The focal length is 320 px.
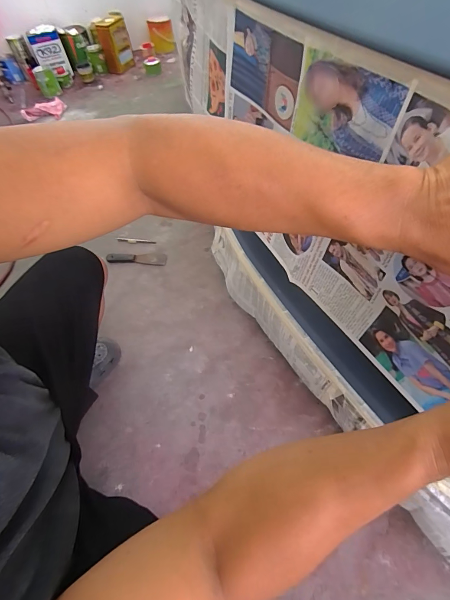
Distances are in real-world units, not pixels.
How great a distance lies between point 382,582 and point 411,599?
48 mm

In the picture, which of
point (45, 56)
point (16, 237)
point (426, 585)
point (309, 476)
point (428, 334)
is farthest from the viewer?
point (45, 56)

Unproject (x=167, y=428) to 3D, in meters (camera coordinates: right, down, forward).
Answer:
(-0.136, 0.302, 0.750)

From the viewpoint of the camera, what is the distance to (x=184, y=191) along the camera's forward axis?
0.771ft

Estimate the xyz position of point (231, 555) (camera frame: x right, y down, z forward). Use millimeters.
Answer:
(5, 200, 251)

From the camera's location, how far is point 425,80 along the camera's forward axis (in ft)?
0.787

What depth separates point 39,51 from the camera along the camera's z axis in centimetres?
181.8

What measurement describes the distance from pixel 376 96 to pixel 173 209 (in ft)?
0.697

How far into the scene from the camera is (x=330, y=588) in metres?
0.581

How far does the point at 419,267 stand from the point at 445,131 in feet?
0.389

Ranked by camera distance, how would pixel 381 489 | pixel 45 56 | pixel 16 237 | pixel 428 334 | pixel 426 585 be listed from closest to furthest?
pixel 16 237 → pixel 381 489 → pixel 428 334 → pixel 426 585 → pixel 45 56

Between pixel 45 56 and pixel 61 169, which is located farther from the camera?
pixel 45 56

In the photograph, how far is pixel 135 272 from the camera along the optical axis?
1.015m

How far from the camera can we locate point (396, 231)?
0.219m

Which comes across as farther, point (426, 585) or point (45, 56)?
point (45, 56)

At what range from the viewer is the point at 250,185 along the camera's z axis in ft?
0.744

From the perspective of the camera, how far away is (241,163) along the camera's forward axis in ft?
0.716

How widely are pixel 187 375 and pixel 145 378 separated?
0.354ft

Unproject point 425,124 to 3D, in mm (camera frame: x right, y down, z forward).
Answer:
(161, -141, 253)

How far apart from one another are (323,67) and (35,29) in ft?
7.453

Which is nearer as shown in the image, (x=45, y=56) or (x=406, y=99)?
(x=406, y=99)

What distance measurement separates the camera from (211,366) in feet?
2.694

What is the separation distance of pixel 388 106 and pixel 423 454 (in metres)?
0.284
